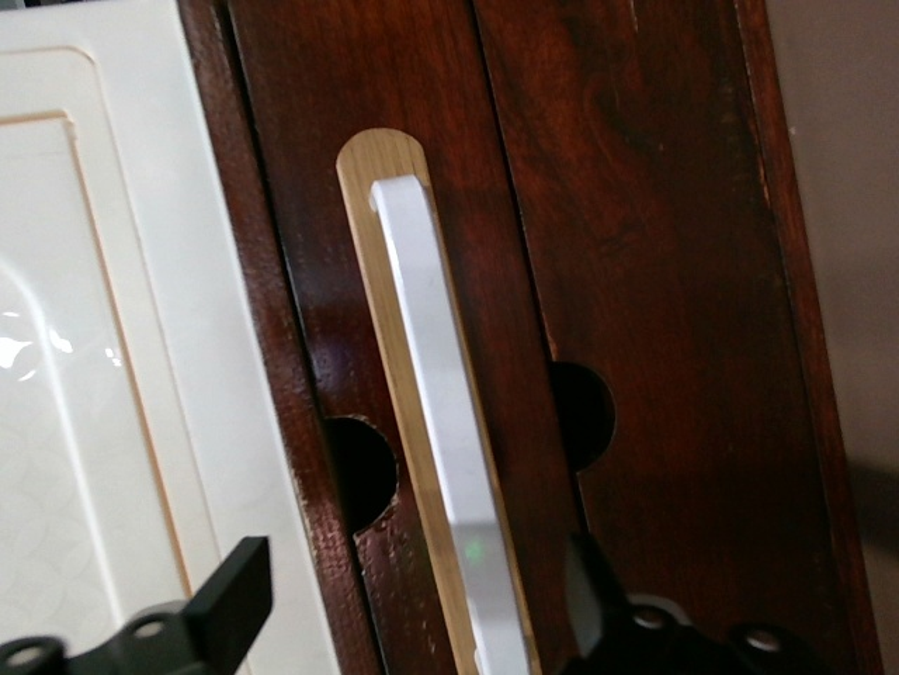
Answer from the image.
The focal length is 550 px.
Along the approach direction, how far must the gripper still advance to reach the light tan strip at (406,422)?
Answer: 2.1 cm
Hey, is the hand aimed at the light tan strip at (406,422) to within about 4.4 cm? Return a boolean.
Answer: True
